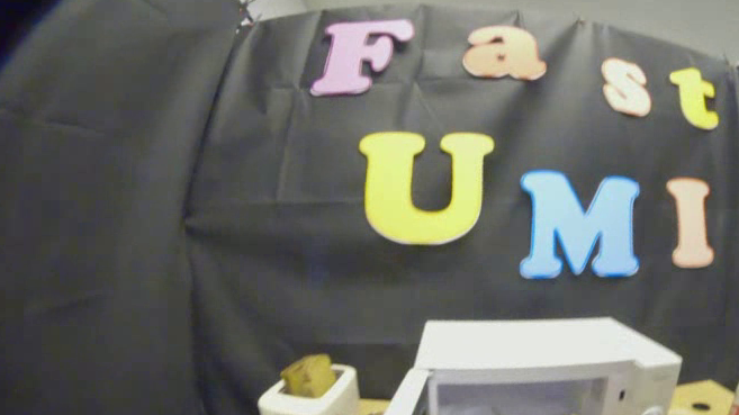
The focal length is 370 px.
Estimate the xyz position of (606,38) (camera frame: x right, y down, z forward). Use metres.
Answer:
(0.750, -0.741, 0.949)

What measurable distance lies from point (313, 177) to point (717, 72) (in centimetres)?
156.9

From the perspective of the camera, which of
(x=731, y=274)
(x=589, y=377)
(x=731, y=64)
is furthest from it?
(x=731, y=64)

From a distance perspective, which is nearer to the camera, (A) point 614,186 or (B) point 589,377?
(B) point 589,377

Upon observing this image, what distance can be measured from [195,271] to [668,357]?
1135 millimetres

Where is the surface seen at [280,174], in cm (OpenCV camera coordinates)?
(-24.8, -10.7, 97.6)

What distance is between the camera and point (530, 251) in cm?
86.8

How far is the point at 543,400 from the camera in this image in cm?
56.2

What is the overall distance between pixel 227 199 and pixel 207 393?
0.647 m

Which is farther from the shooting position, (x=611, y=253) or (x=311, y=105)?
(x=311, y=105)

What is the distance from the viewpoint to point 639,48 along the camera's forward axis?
927mm

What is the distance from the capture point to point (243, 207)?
3.155 feet

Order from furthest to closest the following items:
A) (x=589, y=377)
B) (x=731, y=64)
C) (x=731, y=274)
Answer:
(x=731, y=64), (x=731, y=274), (x=589, y=377)

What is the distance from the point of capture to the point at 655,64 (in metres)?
0.909

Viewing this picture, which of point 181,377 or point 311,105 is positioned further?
point 311,105

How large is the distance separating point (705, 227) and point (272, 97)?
1444 mm

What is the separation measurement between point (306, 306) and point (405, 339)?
0.907ft

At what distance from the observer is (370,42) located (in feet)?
3.590

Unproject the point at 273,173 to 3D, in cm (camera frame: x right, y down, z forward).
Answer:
(-26.9, -11.2, 97.8)

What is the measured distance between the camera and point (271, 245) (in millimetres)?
935

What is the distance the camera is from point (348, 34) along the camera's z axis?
1101 millimetres

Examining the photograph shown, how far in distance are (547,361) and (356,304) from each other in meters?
0.535

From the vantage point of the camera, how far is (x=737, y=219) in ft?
2.409
